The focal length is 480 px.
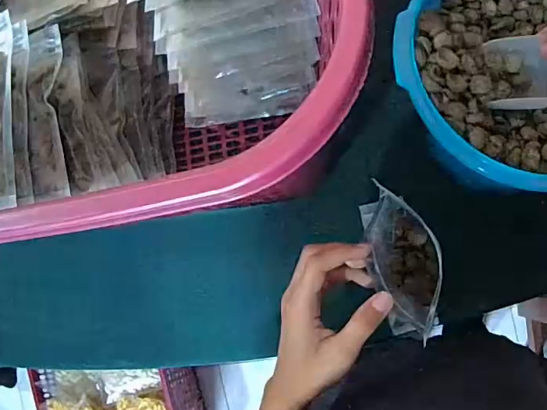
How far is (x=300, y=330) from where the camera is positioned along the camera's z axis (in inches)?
12.40

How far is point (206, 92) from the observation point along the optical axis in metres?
0.457

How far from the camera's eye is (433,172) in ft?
1.783

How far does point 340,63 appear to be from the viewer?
0.616 feet

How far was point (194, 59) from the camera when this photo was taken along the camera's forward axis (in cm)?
40.1

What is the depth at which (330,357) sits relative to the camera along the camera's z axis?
307mm

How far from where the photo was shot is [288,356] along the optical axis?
0.322 metres

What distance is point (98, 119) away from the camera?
1.406 ft
